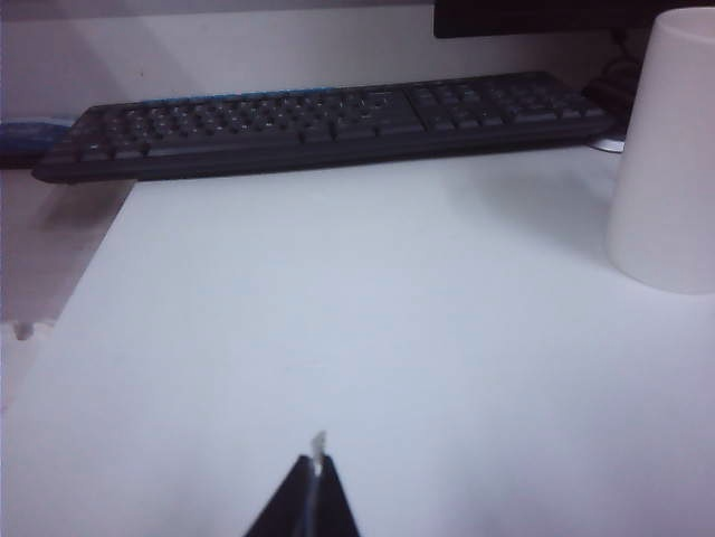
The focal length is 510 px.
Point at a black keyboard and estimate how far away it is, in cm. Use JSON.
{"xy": [325, 122], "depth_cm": 40.7}
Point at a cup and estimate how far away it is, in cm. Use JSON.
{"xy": [669, 157], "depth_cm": 23.5}
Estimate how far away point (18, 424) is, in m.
0.210
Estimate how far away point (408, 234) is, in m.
0.320
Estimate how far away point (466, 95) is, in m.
0.446
